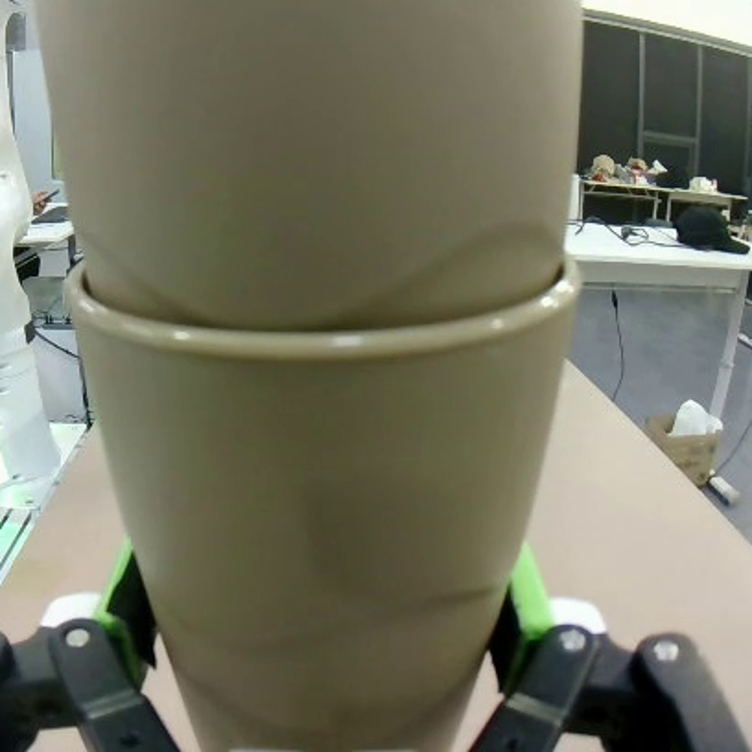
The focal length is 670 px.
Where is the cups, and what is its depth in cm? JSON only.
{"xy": [316, 496], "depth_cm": 7.8}
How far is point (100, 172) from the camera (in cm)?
7.2
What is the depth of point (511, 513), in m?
0.089
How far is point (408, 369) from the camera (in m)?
0.071
